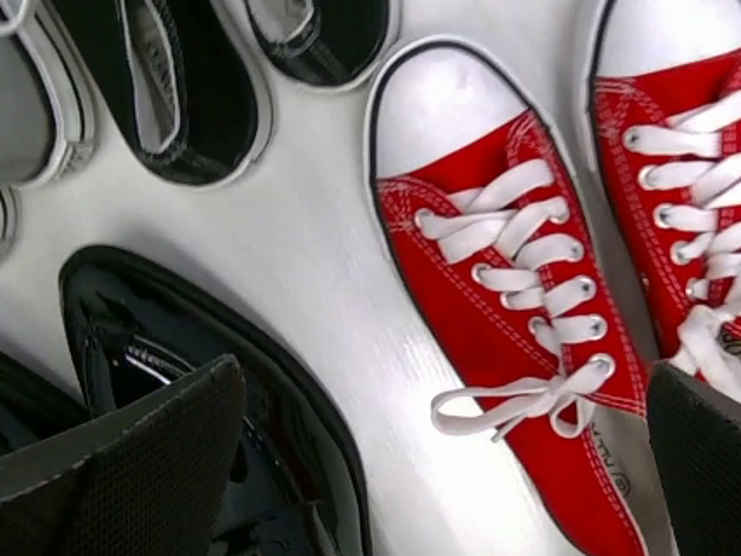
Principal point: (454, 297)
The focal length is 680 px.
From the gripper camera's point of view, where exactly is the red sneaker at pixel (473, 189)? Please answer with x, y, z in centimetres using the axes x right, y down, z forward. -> [0.8, -4.3, 27.3]
